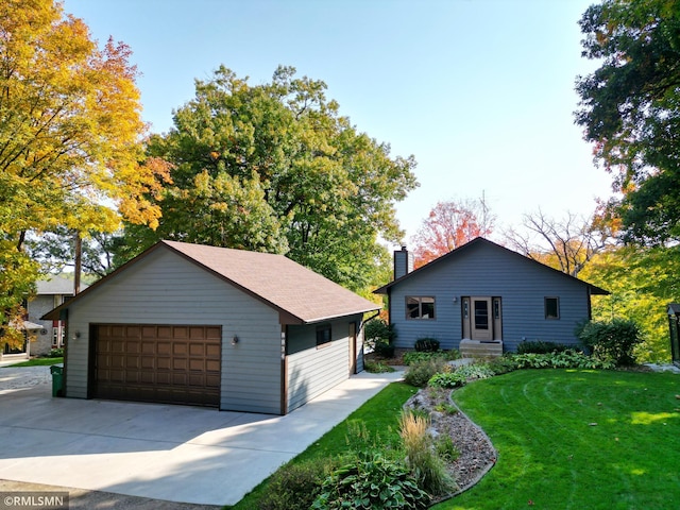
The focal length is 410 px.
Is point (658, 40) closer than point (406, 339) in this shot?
Yes

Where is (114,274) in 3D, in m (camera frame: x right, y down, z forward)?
(-6.36, 0.55, 11.57)

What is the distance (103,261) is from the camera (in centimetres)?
3747

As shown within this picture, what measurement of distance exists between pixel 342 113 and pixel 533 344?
64.3 ft

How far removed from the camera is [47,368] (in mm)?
20172

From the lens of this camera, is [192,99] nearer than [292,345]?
No

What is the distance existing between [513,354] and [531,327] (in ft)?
6.05

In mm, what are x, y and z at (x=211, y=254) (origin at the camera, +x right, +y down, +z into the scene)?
(-3839, -16, 12320)

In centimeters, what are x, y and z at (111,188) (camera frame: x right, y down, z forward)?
(-767, -222, 1377)

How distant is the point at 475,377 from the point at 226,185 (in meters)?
14.5

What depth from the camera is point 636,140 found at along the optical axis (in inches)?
572

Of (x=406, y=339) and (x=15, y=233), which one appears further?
(x=406, y=339)

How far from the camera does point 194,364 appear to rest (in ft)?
36.5

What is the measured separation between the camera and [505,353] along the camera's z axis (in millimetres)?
18000

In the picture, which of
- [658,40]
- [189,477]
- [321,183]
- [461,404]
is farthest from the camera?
[321,183]

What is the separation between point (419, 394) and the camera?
1116 centimetres

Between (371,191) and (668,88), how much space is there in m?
16.1

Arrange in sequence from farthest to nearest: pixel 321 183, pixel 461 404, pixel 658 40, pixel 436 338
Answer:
pixel 321 183, pixel 436 338, pixel 658 40, pixel 461 404

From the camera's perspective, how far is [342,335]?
14.7 m

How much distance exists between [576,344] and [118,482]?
56.4 feet

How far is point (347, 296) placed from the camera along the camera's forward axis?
16.5 metres

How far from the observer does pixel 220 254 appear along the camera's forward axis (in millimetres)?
12898

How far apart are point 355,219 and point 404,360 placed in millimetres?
9935
